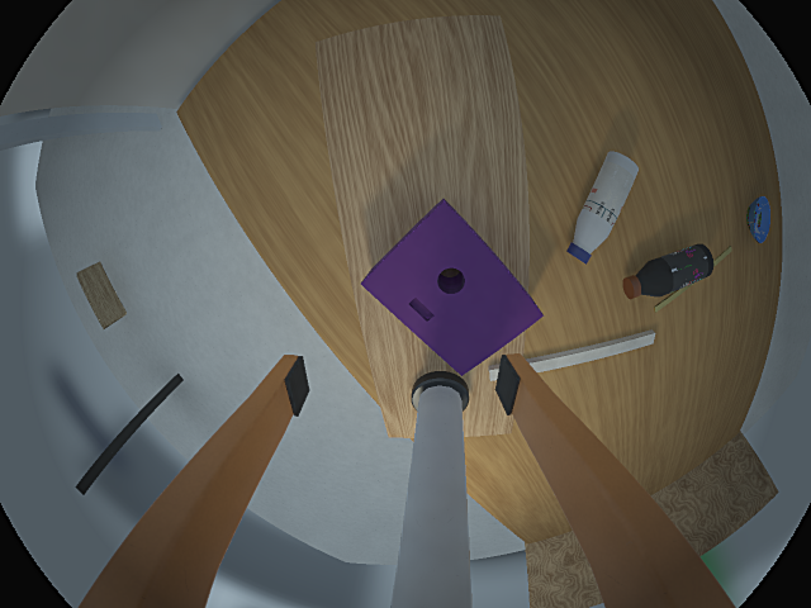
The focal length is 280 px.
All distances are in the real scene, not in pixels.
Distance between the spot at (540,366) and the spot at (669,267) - 9.4 in
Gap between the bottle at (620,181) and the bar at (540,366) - 5.6 in
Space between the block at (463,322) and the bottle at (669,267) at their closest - 5.4 in
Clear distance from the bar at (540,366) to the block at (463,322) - 1.9 in
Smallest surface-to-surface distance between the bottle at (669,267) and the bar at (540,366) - 3.1 in
